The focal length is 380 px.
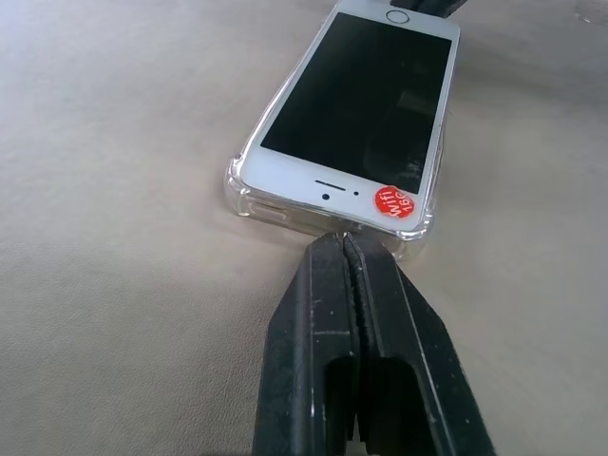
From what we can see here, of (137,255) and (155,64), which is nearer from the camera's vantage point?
(137,255)

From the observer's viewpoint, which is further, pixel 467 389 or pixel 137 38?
pixel 137 38

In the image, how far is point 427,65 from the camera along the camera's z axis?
14.2cm

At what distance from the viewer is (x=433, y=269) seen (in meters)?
0.108

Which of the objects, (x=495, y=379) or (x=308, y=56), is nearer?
(x=495, y=379)

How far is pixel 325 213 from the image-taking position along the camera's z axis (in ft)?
0.336

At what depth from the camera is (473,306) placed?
101 mm

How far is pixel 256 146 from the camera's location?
0.111 metres

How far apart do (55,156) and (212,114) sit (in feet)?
0.171

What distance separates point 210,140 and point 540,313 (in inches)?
4.44

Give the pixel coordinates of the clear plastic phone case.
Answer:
[249,194]

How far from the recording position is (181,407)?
0.080 metres

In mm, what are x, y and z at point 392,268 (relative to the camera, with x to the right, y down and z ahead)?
(18, 8, 75)

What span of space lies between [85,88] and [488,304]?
0.154 meters

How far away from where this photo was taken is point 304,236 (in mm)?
111

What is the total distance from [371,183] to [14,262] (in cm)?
9.8

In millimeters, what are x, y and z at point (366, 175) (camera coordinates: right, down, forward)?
(18, -16, 111)

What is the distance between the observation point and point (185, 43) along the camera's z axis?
15.9 cm

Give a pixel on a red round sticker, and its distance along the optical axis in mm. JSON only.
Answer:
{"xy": [392, 202], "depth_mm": 106}
